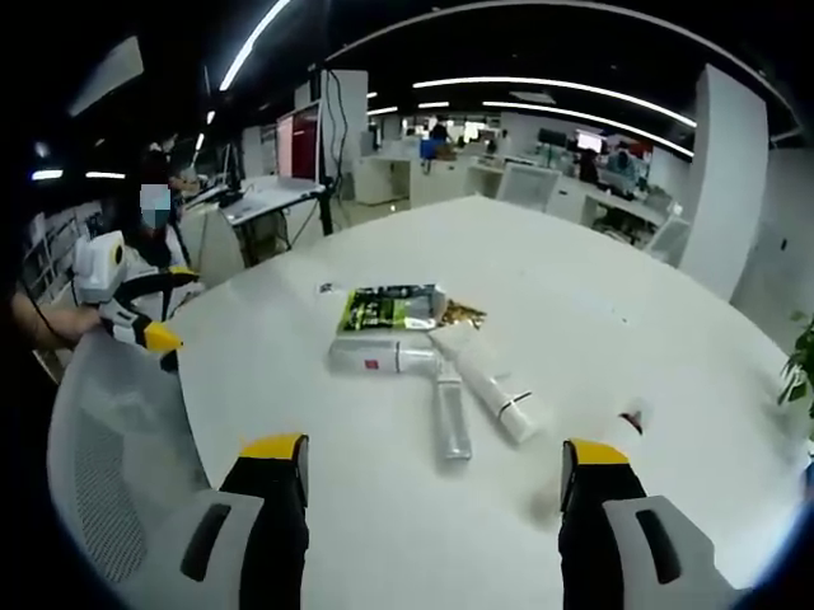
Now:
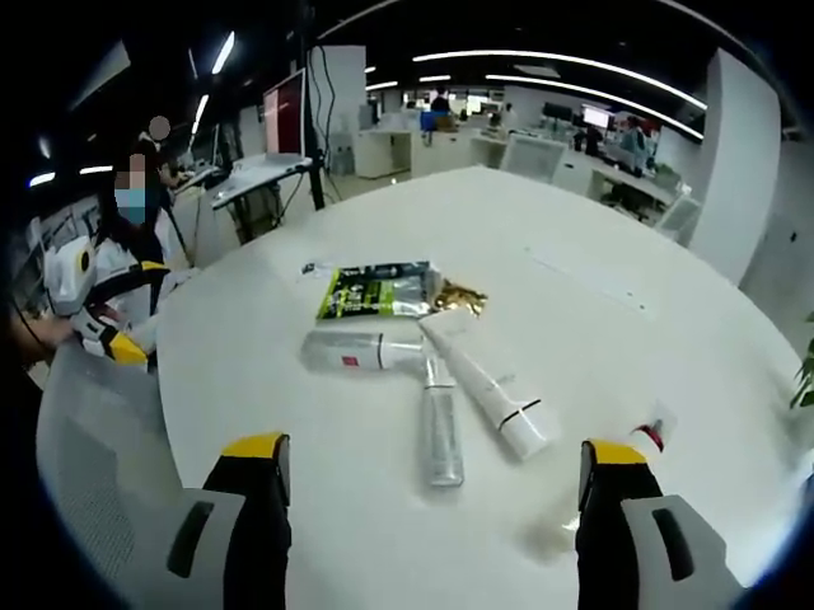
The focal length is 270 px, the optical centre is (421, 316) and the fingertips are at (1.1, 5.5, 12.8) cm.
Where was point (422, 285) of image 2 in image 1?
[430, 303]
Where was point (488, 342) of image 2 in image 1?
[487, 349]
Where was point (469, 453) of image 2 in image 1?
[475, 436]
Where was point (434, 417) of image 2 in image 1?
[445, 405]
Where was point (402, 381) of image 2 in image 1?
[416, 381]
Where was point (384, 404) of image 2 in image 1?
[401, 400]
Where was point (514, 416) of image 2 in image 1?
[510, 404]
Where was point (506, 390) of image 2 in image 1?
[503, 386]
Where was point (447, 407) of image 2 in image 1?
[455, 397]
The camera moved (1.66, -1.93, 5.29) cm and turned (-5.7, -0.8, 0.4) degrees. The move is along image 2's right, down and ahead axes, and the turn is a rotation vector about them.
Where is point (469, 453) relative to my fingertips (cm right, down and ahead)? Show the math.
Same point in image 1: (475, 436)
Lens distortion: small
With the camera's turn undone = (475, 436) rotated by (5.7, 0.8, -0.4) degrees = (478, 405)
Disparity in y = 405 - 453 = -48 px
Pixels from centre = 405 - 316 = 89 px
Depth = (focal length * move down - pixels from centre * move ahead) / disparity = (270 * (-1.93) - 89 * 5.29) / (-48) = (-521.1 - 470.81) / (-48) = -991.91 / (-48) = 20.7 cm
Right of the camera ~ 4.1 cm
Down from the camera ~ 11.7 cm
From the fingertips = (right, down, depth) - fingertips = (4.1, 11.7, 20.7) - (1.1, 5.5, 12.8) = (3.0, 6.2, 7.9) cm
Between the fingers? no
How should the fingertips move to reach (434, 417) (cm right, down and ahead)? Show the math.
Same point in image 1: (445, 405)
Lens distortion: small
With the camera's turn undone = (445, 405) rotated by (5.7, 0.8, -0.4) degrees = (449, 376)
Disparity in y = 376 - 417 = -41 px
Pixels from centre = 376 - 316 = 60 px
Depth = (focal length * move down - pixels from centre * move ahead) / disparity = (270 * (-1.93) - 60 * 5.29) / (-41) = (-521.1 - 317.4) / (-41) = -838.5 / (-41) = 20.5 cm
Right of the camera ~ 1.0 cm
Down from the camera ~ 8.1 cm
From the fingertips = (right, down, depth) - fingertips = (1.0, 8.1, 20.5) - (1.1, 5.5, 12.8) = (-0.1, 2.6, 7.7) cm
Between the fingers? no
